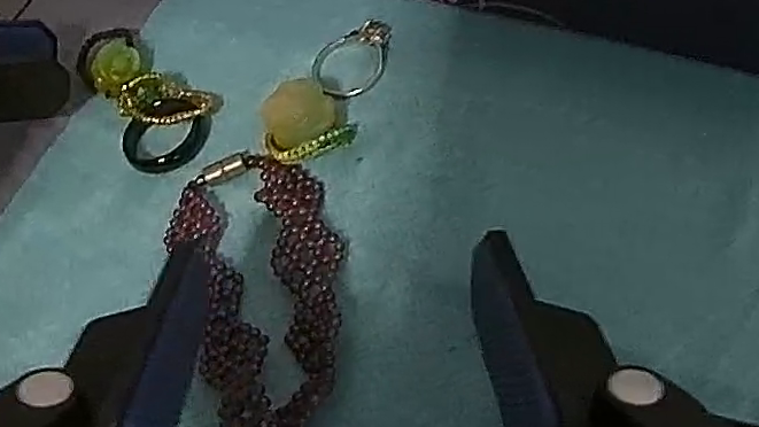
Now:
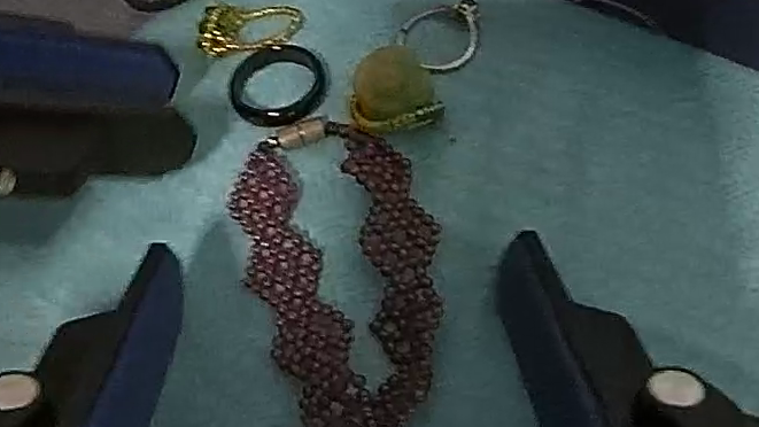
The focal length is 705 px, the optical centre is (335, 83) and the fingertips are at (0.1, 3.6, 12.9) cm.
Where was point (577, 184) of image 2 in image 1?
[475, 189]
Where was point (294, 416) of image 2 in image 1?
[216, 425]
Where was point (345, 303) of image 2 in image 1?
[262, 320]
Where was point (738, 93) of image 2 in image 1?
[644, 79]
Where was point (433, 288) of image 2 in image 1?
[336, 301]
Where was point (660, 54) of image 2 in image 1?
[563, 50]
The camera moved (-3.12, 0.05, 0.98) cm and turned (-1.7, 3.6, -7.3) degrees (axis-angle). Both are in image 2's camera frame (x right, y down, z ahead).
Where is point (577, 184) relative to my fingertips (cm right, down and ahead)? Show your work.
Match in image 1: (475, 189)
Lens distortion: small
Corrected for the turn = (475, 189) rotated by (1.7, -3.6, 7.3) degrees = (416, 181)
Disparity in x = 416 − 577 = -161 px
Pixels from centre = 416 − 335 = 81 px
Depth = (focal length × move right − pixels from centre × move ahead) / disparity = (705 × (-3.12) − 81 × 0.98) / (-161) = (-2199.6 − 79.38) / (-161) = -2278.98 / (-161) = 14.2 cm
Right of the camera ≈ 5.1 cm
Down from the camera ≈ 2.1 cm
From the fingertips = (right, down, depth) − fingertips = (5.1, 2.1, 14.2) − (0.1, 3.6, 12.9) = (5.0, -1.5, 1.3) cm
If I closed now, would that point be between the fingertips? no
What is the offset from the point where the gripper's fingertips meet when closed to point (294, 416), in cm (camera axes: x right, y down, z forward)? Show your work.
Match in image 1: (216, 425)
Lens distortion: too large to triangulate
Depth by eye ≈ 11.3 cm
Right of the camera ≈ -0.7 cm
Down from the camera ≈ 5.8 cm
From the fingertips = (right, down, depth) − fingertips = (-0.7, 5.8, 11.3) − (0.1, 3.6, 12.9) = (-0.8, 2.2, -1.6) cm
If I closed now, would that point be between the fingertips? maybe
